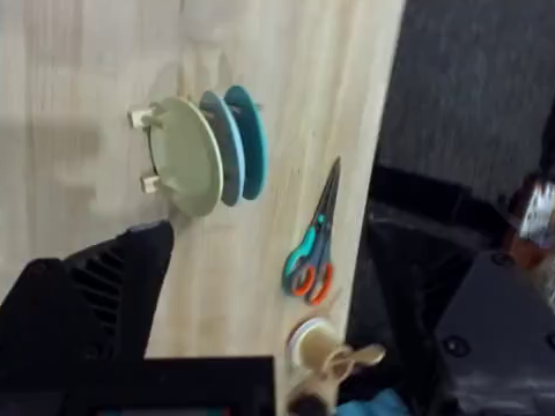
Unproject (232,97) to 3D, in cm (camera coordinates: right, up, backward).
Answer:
(-4.2, 10.4, -39.6)

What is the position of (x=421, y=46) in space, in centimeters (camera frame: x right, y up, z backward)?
(65.8, 74.1, -194.2)

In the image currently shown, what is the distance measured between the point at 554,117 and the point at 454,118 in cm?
99.5

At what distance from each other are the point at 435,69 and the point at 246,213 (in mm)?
1845

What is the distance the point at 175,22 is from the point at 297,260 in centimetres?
33.7

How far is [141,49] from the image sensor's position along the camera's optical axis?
0.402m

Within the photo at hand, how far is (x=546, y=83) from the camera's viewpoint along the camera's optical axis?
2657 millimetres

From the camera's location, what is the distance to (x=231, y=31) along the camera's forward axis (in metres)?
0.449

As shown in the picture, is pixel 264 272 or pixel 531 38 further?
pixel 531 38

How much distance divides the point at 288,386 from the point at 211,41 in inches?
20.32

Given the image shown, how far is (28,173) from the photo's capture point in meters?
0.379

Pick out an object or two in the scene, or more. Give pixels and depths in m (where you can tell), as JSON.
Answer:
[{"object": "rack", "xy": [141, 119], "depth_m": 0.407}, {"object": "cream plate", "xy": [187, 156]}]

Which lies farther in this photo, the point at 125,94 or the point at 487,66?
the point at 487,66

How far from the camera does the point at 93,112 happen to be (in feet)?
1.295

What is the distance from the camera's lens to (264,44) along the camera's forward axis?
47.6 cm

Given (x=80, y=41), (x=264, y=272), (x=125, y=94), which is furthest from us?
(x=264, y=272)

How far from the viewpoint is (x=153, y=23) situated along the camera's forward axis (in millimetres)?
402

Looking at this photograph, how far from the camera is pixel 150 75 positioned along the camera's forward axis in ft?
1.361
